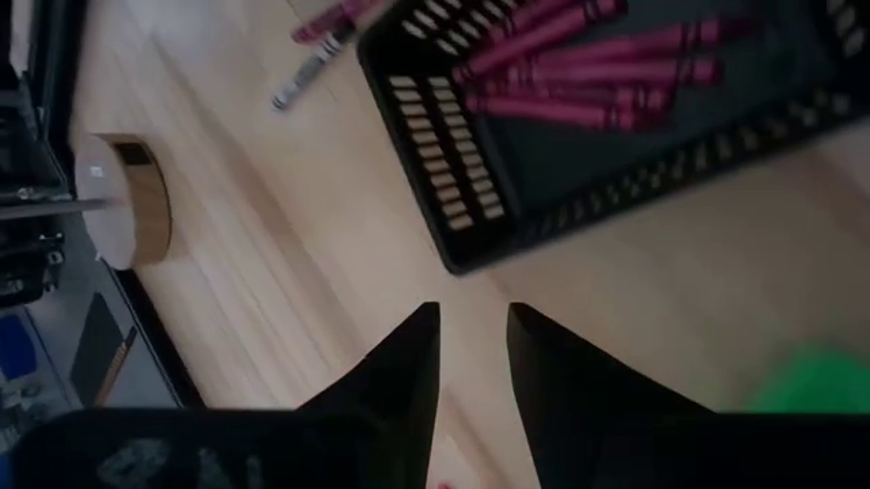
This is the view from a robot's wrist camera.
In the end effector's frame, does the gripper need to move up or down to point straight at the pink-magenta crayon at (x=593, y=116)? It's up.
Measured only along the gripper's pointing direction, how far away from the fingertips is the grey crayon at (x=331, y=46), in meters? About 0.195 m along the axis.
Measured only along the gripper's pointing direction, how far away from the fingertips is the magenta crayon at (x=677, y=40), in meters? About 0.083 m along the axis.
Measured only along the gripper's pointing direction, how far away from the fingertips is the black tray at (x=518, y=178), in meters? About 0.117 m along the axis.
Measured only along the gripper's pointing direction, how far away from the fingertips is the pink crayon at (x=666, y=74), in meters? About 0.083 m along the axis.
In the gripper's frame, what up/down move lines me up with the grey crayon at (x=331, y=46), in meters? Go 0.080 m up.
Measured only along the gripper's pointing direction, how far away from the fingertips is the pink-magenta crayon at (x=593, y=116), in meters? About 0.097 m along the axis.
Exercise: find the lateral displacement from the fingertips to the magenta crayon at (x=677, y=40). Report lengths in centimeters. 7.9 cm right or so.
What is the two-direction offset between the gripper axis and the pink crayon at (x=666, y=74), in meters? It's 0.077 m right and 0.061 m up.
